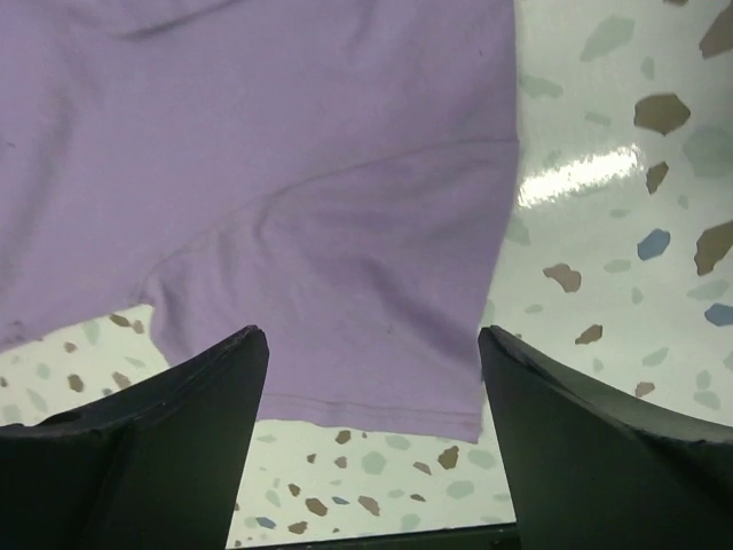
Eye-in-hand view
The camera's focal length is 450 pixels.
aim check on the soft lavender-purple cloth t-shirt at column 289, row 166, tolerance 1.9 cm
No.
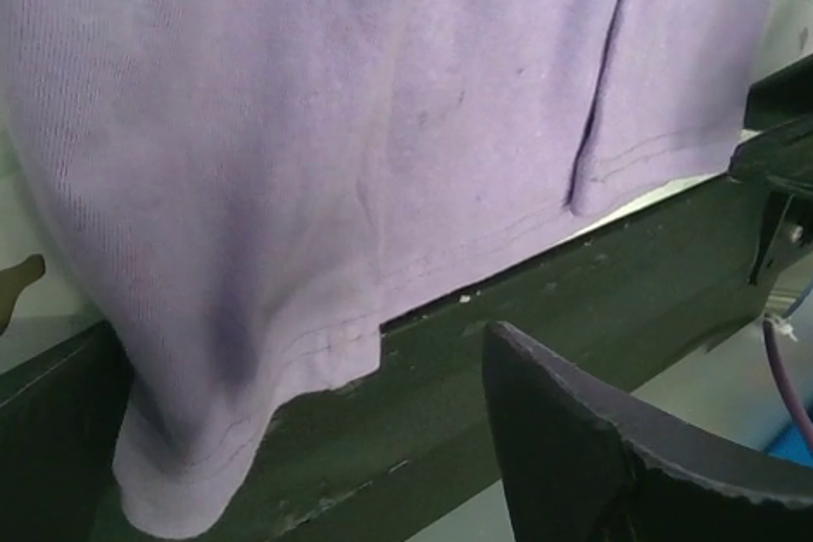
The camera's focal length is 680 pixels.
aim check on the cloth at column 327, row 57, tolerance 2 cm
No.
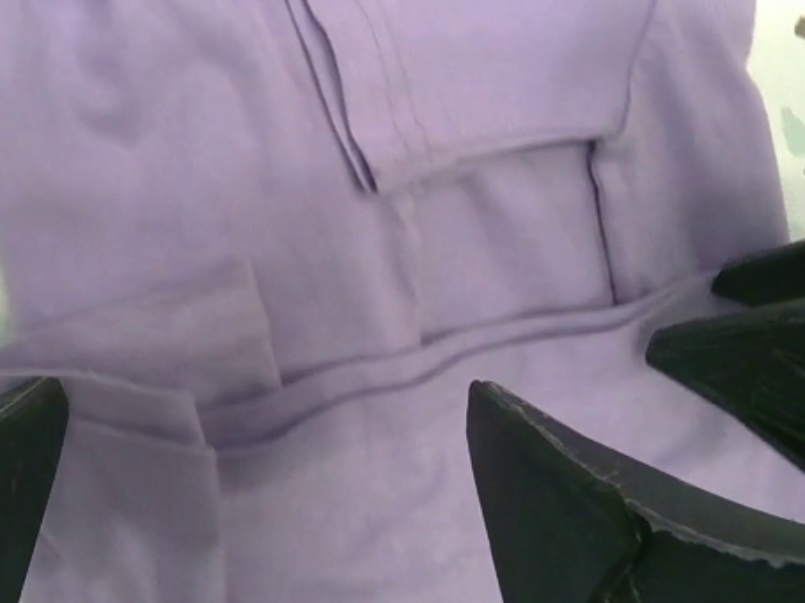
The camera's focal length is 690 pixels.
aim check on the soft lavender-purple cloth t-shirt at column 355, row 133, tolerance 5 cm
Yes.
